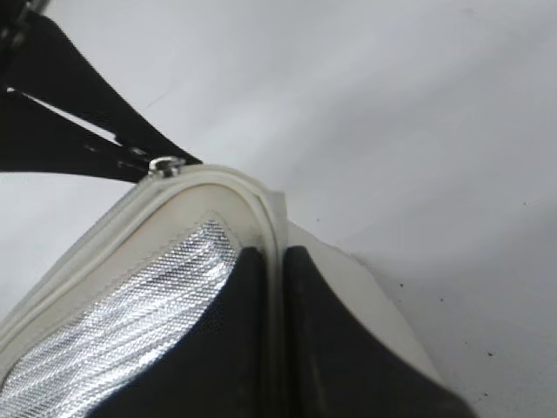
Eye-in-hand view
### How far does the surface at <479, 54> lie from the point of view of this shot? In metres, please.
about 0.220 metres

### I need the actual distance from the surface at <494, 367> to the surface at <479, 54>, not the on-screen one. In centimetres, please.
about 14.9 centimetres

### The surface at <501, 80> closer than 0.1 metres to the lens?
no

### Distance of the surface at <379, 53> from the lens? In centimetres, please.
about 24.5 centimetres

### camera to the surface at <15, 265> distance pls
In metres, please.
about 0.322 metres

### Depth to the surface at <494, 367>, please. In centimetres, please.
about 17.4 centimetres

